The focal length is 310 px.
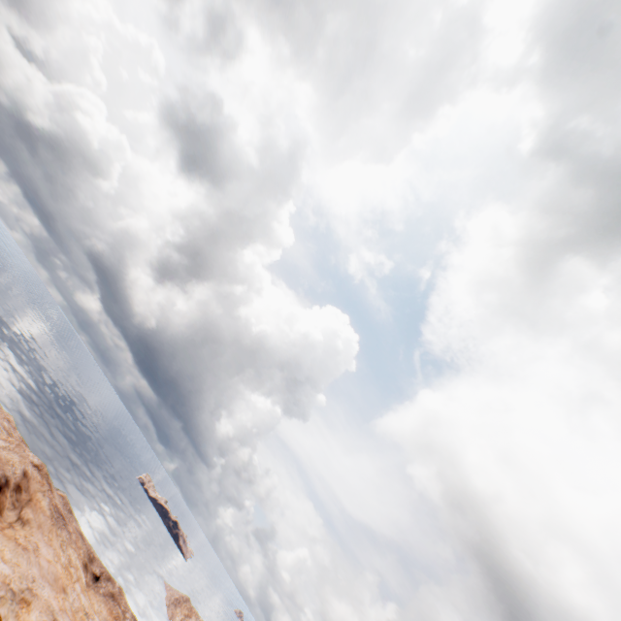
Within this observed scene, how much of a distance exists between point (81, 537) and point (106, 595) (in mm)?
7593

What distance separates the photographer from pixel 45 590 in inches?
901

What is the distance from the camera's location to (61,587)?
25.2 meters

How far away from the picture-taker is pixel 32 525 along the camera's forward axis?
25391 millimetres

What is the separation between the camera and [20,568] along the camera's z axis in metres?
21.5

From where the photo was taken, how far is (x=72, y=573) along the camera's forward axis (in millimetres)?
28172

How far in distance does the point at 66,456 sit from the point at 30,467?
6843cm

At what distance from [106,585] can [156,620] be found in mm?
53580

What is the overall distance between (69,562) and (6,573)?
11397 mm

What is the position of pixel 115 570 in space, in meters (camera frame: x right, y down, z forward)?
(-42.18, 56.27, 67.31)

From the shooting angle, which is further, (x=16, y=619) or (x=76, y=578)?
(x=76, y=578)

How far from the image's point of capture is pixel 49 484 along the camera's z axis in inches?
1187

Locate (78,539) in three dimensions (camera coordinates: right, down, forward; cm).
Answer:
(-2540, 2498, 3394)

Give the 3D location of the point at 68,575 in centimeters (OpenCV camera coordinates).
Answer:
(-2123, 2328, 2723)

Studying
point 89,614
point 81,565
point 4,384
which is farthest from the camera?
point 4,384

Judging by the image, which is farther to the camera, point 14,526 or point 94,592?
point 94,592

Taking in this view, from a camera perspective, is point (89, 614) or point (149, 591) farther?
point (149, 591)

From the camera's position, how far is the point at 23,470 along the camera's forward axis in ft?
84.0

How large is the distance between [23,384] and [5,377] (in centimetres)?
1015

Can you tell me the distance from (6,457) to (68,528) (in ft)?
45.5

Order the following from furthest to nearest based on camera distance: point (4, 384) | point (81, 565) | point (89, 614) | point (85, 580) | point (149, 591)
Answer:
1. point (149, 591)
2. point (4, 384)
3. point (85, 580)
4. point (81, 565)
5. point (89, 614)

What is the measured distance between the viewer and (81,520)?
6525 cm

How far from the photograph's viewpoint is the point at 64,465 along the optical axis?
74375mm
